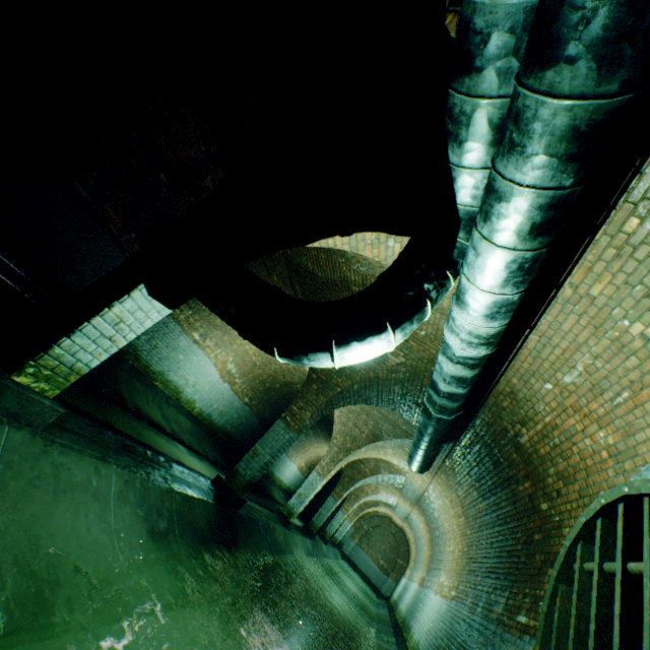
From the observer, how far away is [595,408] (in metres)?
3.63

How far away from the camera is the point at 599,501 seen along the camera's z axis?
8.84ft

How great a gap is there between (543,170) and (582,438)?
3508mm

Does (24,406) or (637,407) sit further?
(637,407)

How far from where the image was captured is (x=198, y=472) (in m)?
8.31

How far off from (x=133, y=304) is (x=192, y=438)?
9.96 metres

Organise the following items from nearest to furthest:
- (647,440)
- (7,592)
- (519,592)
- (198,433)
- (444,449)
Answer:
(7,592) < (647,440) < (519,592) < (444,449) < (198,433)

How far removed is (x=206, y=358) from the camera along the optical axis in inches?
438

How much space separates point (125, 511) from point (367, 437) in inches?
339

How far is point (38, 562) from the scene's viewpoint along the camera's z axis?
218cm

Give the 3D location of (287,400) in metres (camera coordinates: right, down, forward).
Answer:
(-1.86, 3.79, 16.28)

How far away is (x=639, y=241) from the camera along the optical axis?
2.64 meters

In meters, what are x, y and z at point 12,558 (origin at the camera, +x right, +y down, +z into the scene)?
(-1.96, 1.46, 2.04)

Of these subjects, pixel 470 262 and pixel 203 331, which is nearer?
pixel 470 262

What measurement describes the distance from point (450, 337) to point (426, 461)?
16.0ft

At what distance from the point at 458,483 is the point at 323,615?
4737 millimetres

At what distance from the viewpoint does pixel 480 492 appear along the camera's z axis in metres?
7.63

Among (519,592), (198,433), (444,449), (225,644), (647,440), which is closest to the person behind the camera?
(647,440)

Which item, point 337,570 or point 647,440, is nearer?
point 647,440

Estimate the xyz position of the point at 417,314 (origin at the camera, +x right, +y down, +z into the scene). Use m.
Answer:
(0.84, -0.10, 2.94)

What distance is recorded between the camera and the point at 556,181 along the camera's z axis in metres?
2.01

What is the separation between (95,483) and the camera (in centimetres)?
310

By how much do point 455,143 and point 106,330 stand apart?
10.9ft
